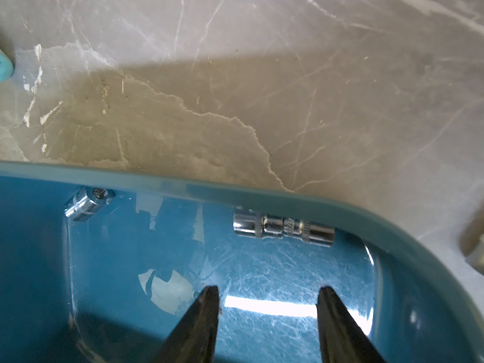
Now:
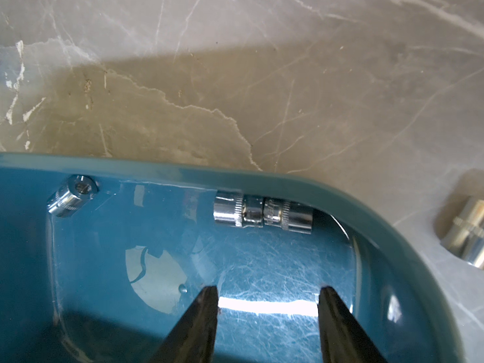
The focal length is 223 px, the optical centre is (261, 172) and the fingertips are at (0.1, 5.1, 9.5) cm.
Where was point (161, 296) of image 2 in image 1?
[175, 302]
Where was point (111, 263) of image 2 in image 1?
[124, 268]
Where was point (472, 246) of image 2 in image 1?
out of view
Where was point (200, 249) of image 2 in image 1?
[216, 258]
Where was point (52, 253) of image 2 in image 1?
[68, 255]
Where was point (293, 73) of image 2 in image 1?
[315, 82]
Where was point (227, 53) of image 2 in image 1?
[247, 61]
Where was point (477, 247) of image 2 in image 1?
out of view
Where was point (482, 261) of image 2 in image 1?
out of view
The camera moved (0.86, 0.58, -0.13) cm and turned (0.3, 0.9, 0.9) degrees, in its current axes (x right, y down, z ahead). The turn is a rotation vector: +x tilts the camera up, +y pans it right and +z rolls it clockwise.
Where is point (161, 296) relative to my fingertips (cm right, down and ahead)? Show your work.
In image 1: (175, 302)
Lens distortion: small
With the camera's turn undone = (175, 302) rotated by (-0.3, -0.9, -0.9) degrees = (173, 306)
Disparity in x = 173 - 161 = 12 px
Pixels from centre = 173 - 261 = -88 px
Depth = (focal length * move right - pixels from centre * move ahead) / disparity = (223 * 0.86 - (-88) * (-0.13)) / 12 = (191.78 - 11.44) / 12 = 180.34 / 12 = 15.0 cm
Right of the camera ≈ -6.8 cm
Down from the camera ≈ 7.8 cm
Offset = (right, down, depth) - fingertips = (-6.8, 7.8, 15.0) - (0.1, 5.1, 9.5) = (-6.9, 2.7, 5.5) cm
Between the fingers? no
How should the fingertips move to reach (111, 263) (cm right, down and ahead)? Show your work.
In image 1: (124, 268)
Lens distortion: small, but non-square pixels can throw off triangulation
Estimated depth ≈ 16.0 cm
Right of the camera ≈ -10.8 cm
Down from the camera ≈ 6.1 cm
Offset = (right, down, depth) - fingertips = (-10.8, 6.1, 16.0) - (0.1, 5.1, 9.5) = (-10.9, 1.0, 6.5) cm
Between the fingers? no
